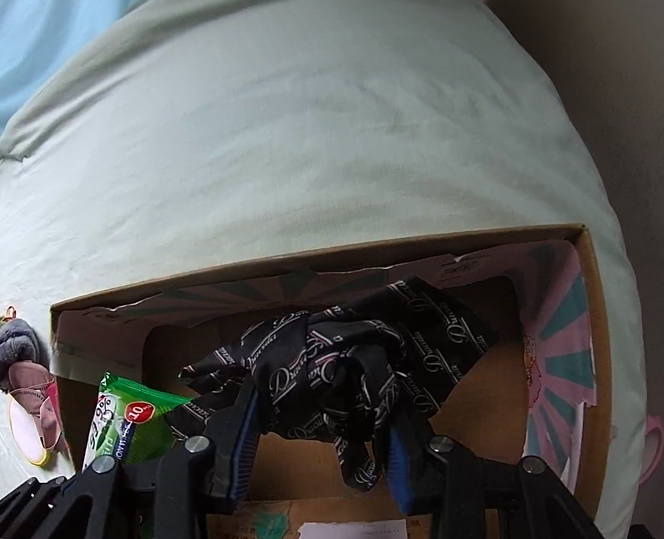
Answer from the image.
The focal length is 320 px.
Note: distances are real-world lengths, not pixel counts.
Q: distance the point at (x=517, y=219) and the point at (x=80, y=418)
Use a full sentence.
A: A string stretched from the point at (x=517, y=219) to the point at (x=80, y=418) would measure 0.346 m.
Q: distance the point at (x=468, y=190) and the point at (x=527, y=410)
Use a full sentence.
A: A string stretched from the point at (x=468, y=190) to the point at (x=527, y=410) would measure 0.166 m.
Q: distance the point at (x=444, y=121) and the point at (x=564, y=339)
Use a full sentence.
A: A string stretched from the point at (x=444, y=121) to the point at (x=564, y=339) would measure 0.192 m.
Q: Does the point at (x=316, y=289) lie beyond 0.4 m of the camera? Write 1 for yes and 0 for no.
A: 0
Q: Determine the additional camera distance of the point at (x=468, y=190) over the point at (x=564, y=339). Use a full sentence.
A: Compared with the point at (x=564, y=339), the point at (x=468, y=190) is farther from the lens by 0.089 m.
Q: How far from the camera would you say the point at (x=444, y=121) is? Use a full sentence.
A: Measured from the camera, the point at (x=444, y=121) is 0.238 m away.
